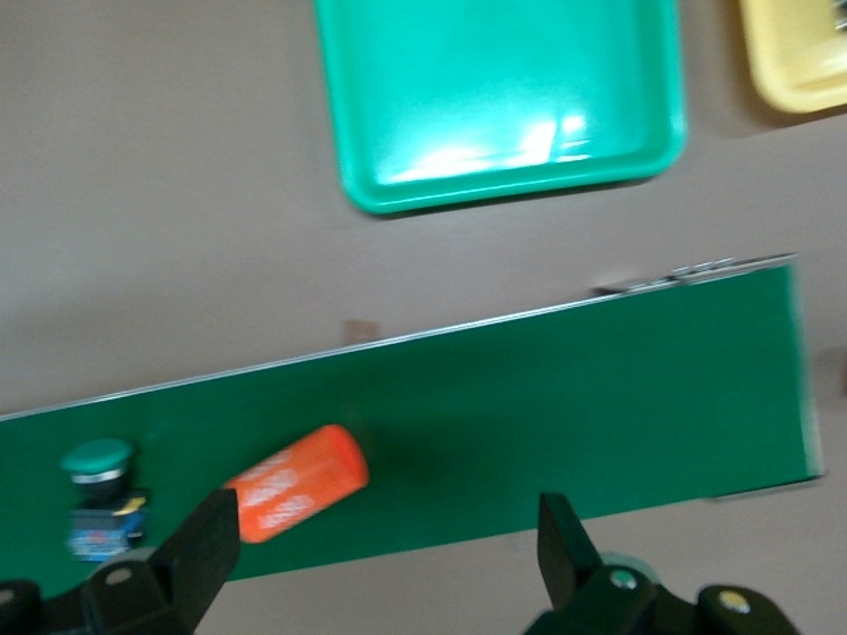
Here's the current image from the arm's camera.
tool tip to the yellow tray at column 796, row 40 ... 44.4cm
tool tip to the green tray at column 466, row 99 ... 32.4cm
tool tip to the green-capped button ... 29.0cm
